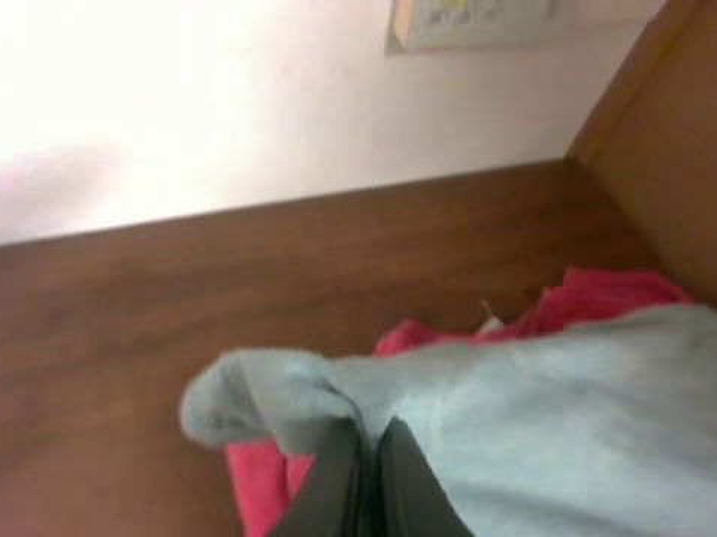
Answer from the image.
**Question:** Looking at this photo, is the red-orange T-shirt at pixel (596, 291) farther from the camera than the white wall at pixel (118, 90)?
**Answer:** Yes.

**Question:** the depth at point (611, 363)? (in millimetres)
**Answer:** Its depth is about 264mm.

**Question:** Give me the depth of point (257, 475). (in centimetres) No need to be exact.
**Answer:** Estimated at 26cm.

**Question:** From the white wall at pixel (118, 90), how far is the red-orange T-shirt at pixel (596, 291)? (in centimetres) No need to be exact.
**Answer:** Approximately 36cm.

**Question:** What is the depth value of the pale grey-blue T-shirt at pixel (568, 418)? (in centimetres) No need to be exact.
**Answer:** Its depth is about 24cm.

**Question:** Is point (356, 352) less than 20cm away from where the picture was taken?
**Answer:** No.

